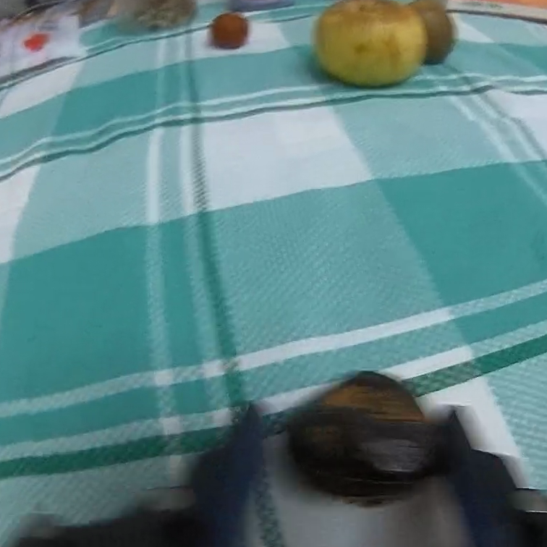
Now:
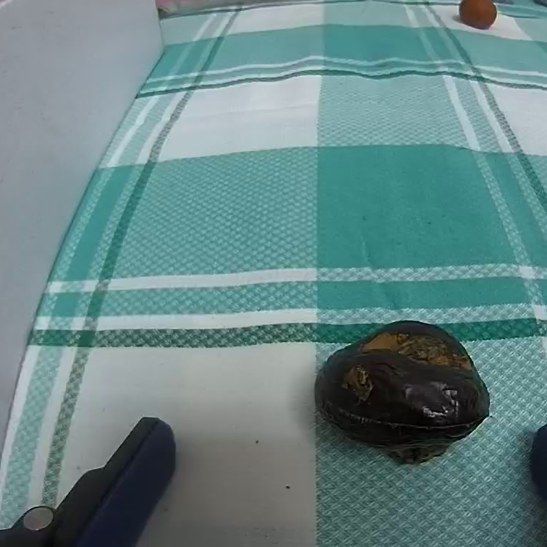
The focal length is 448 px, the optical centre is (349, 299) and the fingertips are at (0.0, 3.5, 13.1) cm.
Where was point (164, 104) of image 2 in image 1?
out of view
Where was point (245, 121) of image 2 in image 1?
out of view
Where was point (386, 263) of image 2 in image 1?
[40, 390]
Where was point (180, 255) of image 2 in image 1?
out of view
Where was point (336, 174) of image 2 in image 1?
[20, 291]
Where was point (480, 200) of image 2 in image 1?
[136, 291]
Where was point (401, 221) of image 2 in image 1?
[61, 335]
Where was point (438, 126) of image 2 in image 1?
[122, 202]
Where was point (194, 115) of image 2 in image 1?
out of view
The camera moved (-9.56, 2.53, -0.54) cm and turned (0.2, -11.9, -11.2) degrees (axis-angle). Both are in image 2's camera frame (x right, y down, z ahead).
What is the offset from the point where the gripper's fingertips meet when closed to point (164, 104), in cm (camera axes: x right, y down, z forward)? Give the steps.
Same point in image 1: out of view, so can't triangulate
Estimated depth ~ 22.5 cm
Right of the camera ~ -10.7 cm
Down from the camera ~ -11.3 cm
From the fingertips = (right, down, depth) - fingertips = (-10.7, -11.3, 22.5) - (0.0, 3.5, 13.1) = (-10.7, -14.8, 9.4) cm
Would the fingertips close on that exact spot? no
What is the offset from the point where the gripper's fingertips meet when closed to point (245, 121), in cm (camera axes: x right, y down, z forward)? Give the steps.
Same point in image 1: out of view, so can't triangulate
Estimated depth ~ 20.8 cm
Right of the camera ~ -5.2 cm
Down from the camera ~ -9.0 cm
From the fingertips = (right, down, depth) - fingertips = (-5.2, -9.0, 20.8) - (0.0, 3.5, 13.1) = (-5.2, -12.5, 7.7) cm
Would the fingertips close on that exact spot? no
